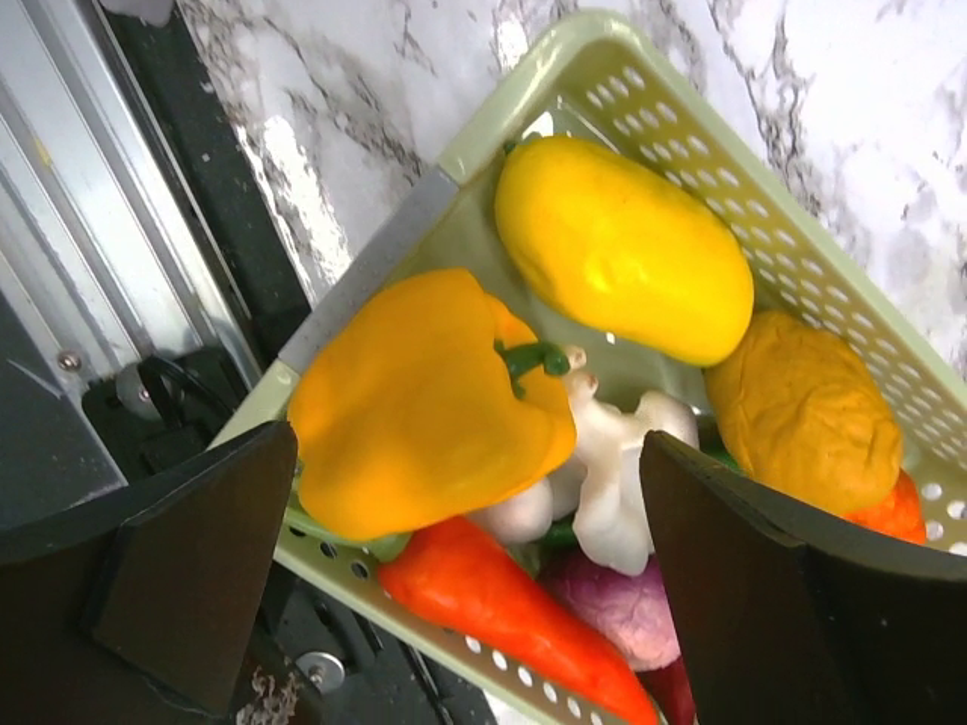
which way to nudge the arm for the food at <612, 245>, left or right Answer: Easy: right.
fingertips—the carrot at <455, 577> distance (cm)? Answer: I'd put it at 8.6 cm.
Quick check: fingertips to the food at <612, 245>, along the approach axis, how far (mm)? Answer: 85 mm more.
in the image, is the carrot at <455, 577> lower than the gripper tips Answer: Yes.
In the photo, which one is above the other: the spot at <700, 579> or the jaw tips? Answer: The jaw tips appear above the spot at <700, 579> in the photo.
